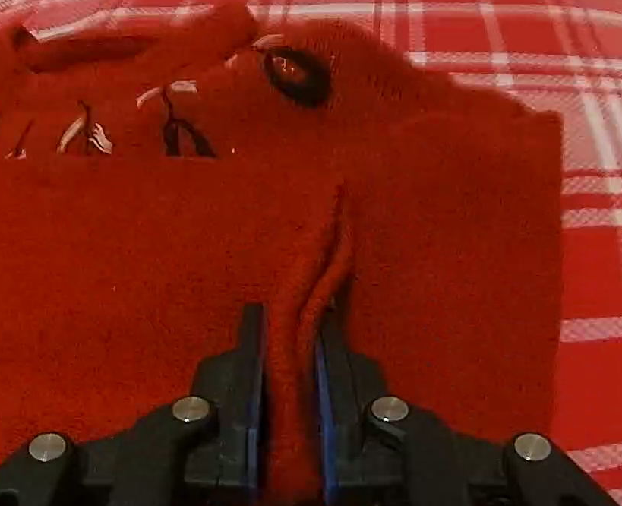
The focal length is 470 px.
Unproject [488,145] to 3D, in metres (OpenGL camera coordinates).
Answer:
(0.061, 0.035, -0.147)

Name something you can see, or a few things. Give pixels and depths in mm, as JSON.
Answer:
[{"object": "red knitted embroidered sweater", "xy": [98, 251], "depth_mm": 136}]

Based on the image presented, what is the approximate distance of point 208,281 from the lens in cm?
12.9

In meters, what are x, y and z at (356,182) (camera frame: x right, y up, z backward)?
(0.014, 0.022, -0.144)

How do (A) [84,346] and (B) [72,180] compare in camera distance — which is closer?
(A) [84,346]

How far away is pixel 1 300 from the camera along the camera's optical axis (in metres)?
0.129

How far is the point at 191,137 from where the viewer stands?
0.163 metres

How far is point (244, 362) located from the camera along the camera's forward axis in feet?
0.310

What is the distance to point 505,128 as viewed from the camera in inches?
6.08

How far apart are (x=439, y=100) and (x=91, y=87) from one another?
14.8cm

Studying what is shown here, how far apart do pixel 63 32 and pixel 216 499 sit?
258mm

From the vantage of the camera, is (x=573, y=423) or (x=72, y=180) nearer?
(x=573, y=423)

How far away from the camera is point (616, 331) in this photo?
4.95 inches

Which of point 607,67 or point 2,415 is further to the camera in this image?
point 607,67

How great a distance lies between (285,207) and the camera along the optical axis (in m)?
0.140

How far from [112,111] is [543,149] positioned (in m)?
0.167

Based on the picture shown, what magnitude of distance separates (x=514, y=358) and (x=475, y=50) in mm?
142

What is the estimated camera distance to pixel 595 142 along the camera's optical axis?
161 mm
